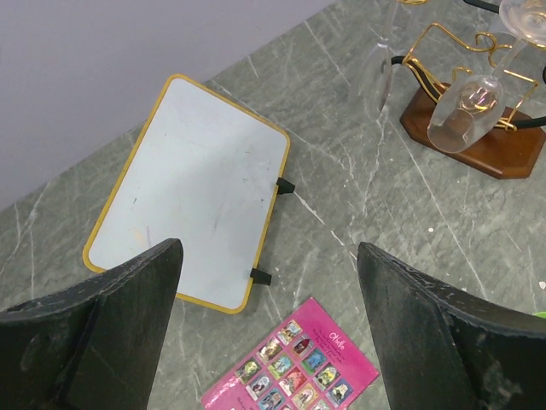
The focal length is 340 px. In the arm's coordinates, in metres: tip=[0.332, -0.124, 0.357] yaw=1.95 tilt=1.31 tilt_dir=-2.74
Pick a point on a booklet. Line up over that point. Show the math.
Booklet: pixel (305, 366)
Where the gripper would land: (297, 325)
Error right in the picture: about 0.010 m
Error up in the picture: about -0.051 m
Picture right, in the arm's axes = (cos(yaw), sin(yaw)) = (cos(1.95), sin(1.95)) = (-0.370, 0.929)
Picture up, in the arm's axes = (-sin(yaw), cos(yaw)) = (-0.929, -0.370)
Move = error right * picture right + error up * picture up = 0.010 * (-0.370, 0.929) + (-0.051) * (-0.929, -0.370) = (0.044, 0.028) m
Goal = tip + move = (0.332, -0.124) + (0.044, 0.028) = (0.376, -0.096) m
Length of the move = sqrt(0.044^2 + 0.028^2) = 0.052 m
Lined up before the move (within 0.02 m)? 0.052 >= 0.02, so no
